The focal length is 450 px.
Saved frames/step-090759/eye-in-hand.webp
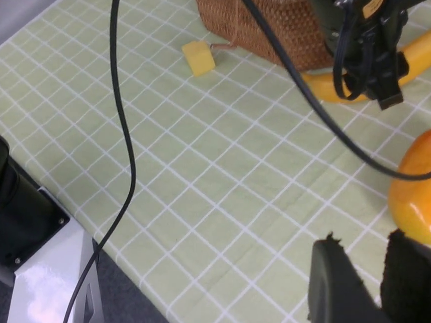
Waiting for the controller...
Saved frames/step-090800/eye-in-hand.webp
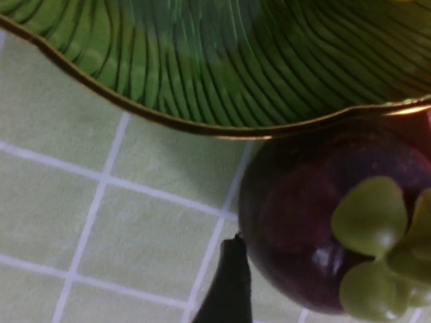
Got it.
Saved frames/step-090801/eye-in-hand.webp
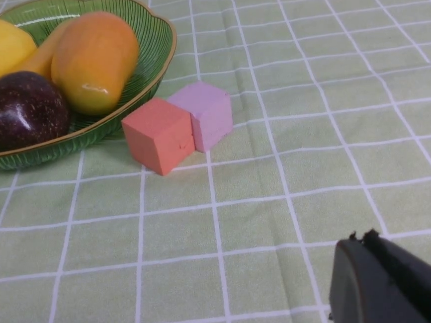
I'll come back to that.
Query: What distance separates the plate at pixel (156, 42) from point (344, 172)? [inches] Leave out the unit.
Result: 8.5
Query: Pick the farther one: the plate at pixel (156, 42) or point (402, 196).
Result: plate at pixel (156, 42)
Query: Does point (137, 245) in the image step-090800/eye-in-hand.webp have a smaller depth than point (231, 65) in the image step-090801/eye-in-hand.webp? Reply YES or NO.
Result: YES
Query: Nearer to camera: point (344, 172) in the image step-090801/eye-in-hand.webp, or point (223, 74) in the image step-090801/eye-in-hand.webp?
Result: point (344, 172) in the image step-090801/eye-in-hand.webp
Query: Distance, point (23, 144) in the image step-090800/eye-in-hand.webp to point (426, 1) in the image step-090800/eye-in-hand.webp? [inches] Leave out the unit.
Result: 5.7
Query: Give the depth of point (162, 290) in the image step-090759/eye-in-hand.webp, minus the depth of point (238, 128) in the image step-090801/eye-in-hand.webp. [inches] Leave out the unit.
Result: 5.6
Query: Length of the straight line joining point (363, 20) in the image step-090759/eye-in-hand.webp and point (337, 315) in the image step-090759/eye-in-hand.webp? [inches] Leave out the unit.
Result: 12.7
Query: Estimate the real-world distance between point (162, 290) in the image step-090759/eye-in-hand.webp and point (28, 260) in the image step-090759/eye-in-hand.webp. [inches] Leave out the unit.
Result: 8.0
